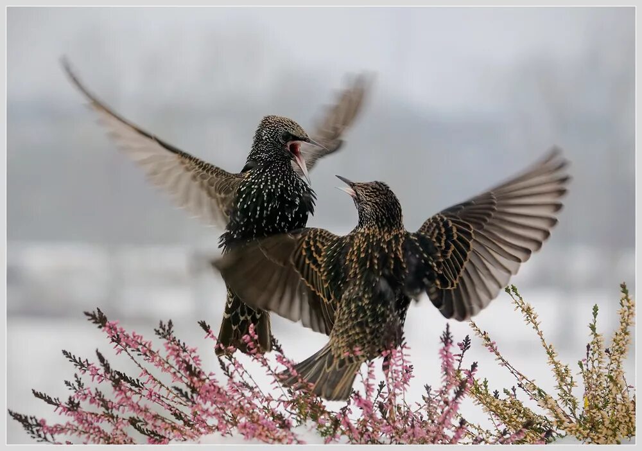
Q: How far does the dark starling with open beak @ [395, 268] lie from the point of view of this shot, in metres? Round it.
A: ~0.93 m
